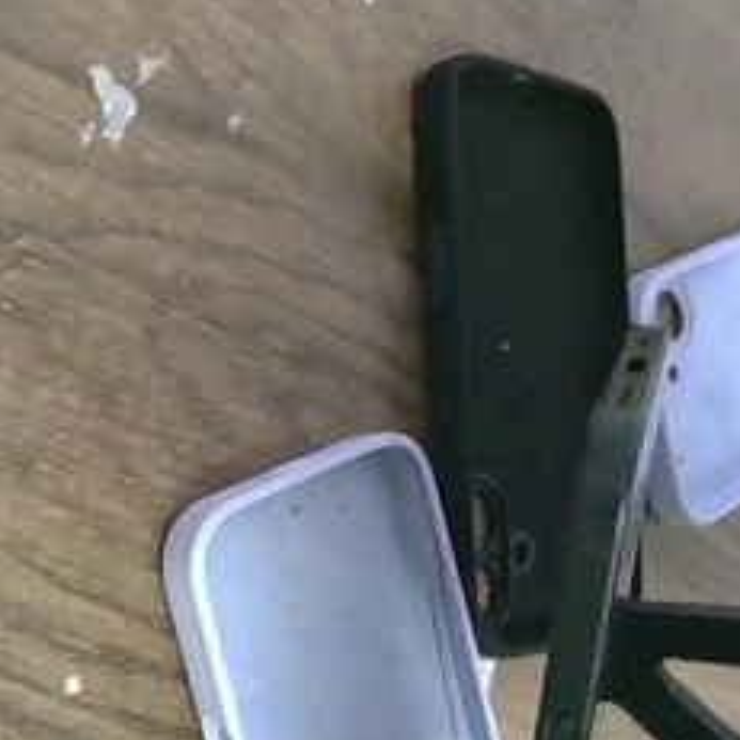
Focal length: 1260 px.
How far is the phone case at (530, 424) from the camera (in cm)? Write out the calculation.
Actual span ≈ 15.1 cm
Opposite edges: (514, 66), (541, 646)
Apparent span = sqrt((541 - 514)^2 + (646 - 66)^2) = 581 px
Distance = focal length * actual span / apparent span = 1260 * 15.1 / 581 = 32.7 cm
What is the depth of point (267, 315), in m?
0.28
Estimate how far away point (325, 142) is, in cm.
29.7
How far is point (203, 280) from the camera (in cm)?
26.9
